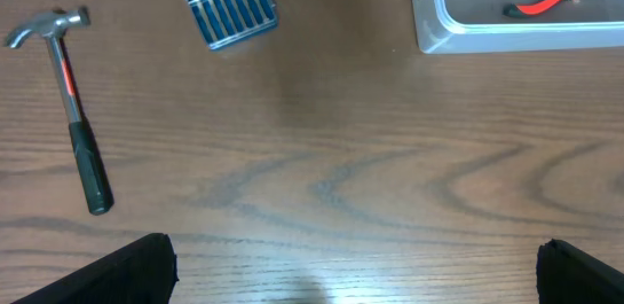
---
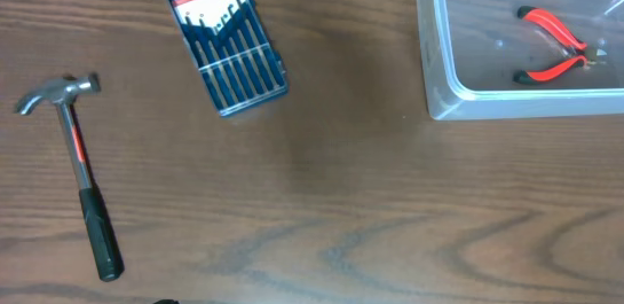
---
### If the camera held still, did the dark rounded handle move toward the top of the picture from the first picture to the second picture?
no

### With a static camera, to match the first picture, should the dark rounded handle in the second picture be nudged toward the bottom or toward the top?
toward the top

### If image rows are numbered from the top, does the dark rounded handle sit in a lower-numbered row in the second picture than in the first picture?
no

